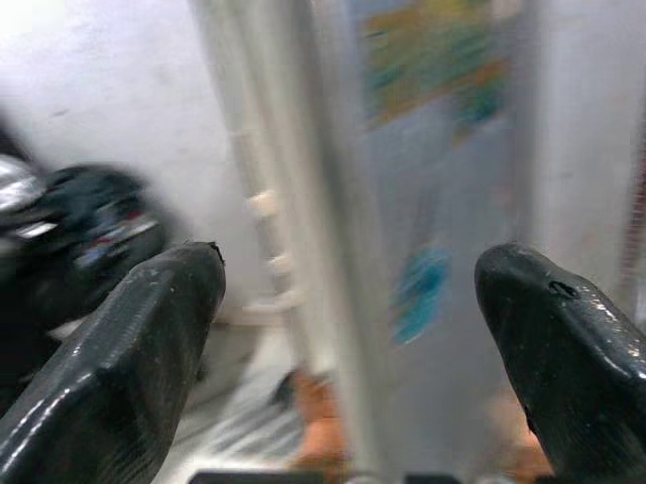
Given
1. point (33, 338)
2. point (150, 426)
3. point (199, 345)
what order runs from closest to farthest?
point (150, 426) < point (199, 345) < point (33, 338)

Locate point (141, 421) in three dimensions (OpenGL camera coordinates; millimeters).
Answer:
(-29, -28, -64)

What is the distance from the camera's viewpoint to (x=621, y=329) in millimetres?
63

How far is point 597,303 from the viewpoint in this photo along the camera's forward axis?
69 millimetres

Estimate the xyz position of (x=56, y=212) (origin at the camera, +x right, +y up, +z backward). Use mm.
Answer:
(-651, 73, -979)

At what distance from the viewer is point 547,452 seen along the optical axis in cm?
7.4

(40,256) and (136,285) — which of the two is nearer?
(136,285)

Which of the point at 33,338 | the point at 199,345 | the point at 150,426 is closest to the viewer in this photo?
the point at 150,426

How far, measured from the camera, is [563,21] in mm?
823

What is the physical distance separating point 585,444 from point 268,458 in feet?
3.312

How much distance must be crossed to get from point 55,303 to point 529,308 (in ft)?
3.344

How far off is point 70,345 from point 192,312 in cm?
2.3

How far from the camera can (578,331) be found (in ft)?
0.212

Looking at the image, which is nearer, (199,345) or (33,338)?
(199,345)

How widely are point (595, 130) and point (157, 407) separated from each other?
103.7cm

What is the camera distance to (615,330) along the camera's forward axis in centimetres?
6.3

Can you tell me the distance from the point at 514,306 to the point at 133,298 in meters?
0.072

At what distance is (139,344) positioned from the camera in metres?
0.061

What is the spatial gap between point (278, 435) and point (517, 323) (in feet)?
3.396

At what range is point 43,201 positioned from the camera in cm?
98.8

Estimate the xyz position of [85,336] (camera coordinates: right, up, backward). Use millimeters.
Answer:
(-36, -14, -62)

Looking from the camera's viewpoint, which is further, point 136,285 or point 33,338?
point 33,338

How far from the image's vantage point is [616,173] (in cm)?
88.7
